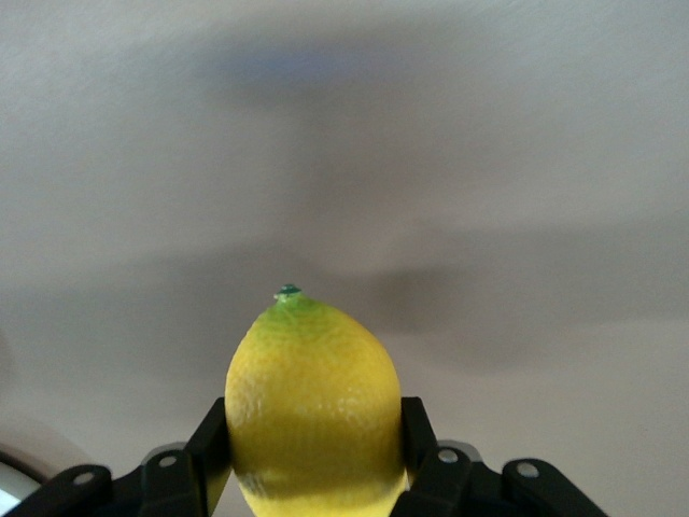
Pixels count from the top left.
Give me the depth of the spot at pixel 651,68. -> It's roughly 0.14 meters from the lens.
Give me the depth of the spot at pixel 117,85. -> It's roughly 0.18 meters from the lens.
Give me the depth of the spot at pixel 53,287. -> It's roughly 0.25 meters from the lens.
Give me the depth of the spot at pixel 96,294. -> It's roughly 0.25 meters from the lens.
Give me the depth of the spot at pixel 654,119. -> It's roughly 0.15 meters from the lens.
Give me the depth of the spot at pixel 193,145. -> It's roughly 0.19 meters from the lens.
